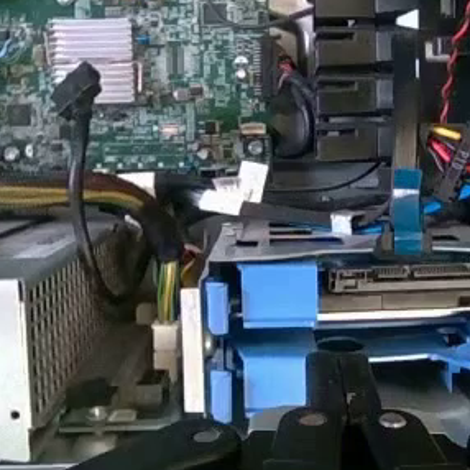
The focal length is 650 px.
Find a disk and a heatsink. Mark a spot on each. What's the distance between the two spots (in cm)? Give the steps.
Disk: at (410, 278), depth ≈ 23.1 cm
Heatsink: at (87, 43), depth ≈ 34.0 cm
Offset across the image ≈ 18.5 cm
Depth offset = 34.0 − 23.1 = 10.9 cm
Straight-line distance = √(offset across the image² + depth offset²) = √(18.5² + 10.9²) = 21.5 cm
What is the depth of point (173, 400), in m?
0.26
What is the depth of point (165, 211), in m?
0.30
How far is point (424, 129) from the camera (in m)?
0.19
